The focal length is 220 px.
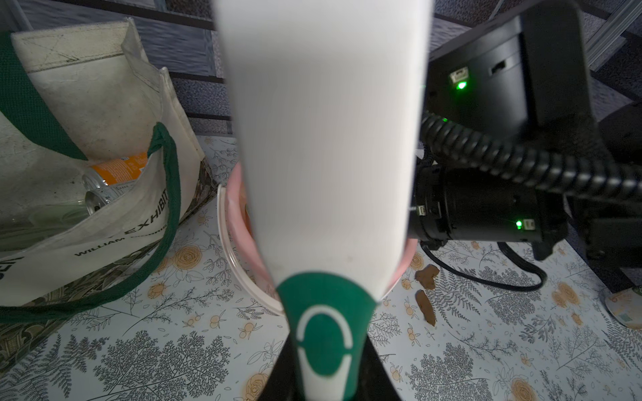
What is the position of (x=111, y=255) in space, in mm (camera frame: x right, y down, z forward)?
(-242, 60, 255)

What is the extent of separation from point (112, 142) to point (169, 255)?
0.175 metres

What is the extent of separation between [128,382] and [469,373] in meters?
0.462

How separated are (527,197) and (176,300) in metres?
0.397

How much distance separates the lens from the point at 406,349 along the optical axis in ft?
1.144

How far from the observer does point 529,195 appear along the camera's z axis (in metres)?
0.124

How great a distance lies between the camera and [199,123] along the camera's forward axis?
1.693ft

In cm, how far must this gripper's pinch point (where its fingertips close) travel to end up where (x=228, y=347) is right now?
27.4

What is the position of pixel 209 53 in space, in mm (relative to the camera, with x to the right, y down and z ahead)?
(-219, -260, 427)

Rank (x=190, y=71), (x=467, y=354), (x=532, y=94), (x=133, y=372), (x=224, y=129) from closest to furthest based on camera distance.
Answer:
(x=532, y=94), (x=133, y=372), (x=467, y=354), (x=190, y=71), (x=224, y=129)

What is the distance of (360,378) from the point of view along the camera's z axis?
5.9 cm

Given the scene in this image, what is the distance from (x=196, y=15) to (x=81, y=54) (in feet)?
0.678

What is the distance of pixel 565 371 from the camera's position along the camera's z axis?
386 millimetres

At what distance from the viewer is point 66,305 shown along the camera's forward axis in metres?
0.211

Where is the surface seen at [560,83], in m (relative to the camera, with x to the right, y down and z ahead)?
(0.101, -0.047, 0.096)

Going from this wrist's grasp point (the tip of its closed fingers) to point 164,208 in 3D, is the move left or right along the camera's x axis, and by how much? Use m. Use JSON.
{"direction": "left", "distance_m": 0.173}

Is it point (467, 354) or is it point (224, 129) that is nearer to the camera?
point (467, 354)

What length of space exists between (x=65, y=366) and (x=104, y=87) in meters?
0.308

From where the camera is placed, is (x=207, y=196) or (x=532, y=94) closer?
(x=532, y=94)

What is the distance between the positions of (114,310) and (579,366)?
75.0 centimetres

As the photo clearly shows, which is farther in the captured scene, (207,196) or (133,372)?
(207,196)

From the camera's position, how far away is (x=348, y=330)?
5.4cm

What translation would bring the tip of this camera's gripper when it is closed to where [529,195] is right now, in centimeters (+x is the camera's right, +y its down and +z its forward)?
(11.3, -5.2, 2.9)

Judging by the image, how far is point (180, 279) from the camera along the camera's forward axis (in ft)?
1.091

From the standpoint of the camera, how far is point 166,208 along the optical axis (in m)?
0.247

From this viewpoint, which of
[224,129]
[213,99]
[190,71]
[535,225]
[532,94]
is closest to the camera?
[532,94]

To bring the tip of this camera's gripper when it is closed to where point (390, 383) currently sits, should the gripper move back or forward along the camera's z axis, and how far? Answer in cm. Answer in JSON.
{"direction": "back", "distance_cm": 3.9}
